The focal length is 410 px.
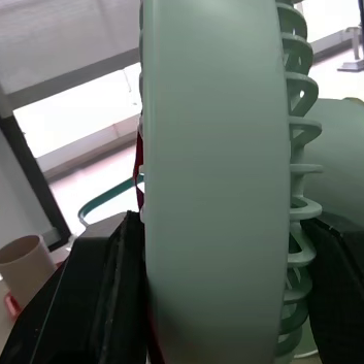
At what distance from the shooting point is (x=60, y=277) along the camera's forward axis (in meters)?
0.066

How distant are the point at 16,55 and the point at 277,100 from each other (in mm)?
808

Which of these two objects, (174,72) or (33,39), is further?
(33,39)

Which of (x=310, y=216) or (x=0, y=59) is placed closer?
(x=310, y=216)

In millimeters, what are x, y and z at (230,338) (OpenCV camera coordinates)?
(9, 29, 73)

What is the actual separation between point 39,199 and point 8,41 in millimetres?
302

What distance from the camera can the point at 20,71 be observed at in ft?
2.560

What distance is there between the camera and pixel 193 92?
0.223ft

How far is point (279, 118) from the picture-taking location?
68mm

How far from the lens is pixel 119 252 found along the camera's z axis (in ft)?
0.236

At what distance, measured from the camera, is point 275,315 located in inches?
2.80

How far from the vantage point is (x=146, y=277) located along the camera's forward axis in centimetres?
6.9

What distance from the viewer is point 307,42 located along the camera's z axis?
8.3 cm

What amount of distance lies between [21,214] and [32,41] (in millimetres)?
337

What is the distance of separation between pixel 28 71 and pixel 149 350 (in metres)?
0.809

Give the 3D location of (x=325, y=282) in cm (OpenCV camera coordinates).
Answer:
(2.7, 1.9, 7.6)

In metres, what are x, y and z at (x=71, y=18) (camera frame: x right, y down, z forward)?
(-0.218, -0.323, 0.813)

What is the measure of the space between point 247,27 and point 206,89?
0.015 m

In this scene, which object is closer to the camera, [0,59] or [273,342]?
[273,342]

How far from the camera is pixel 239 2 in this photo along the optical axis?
2.92 inches
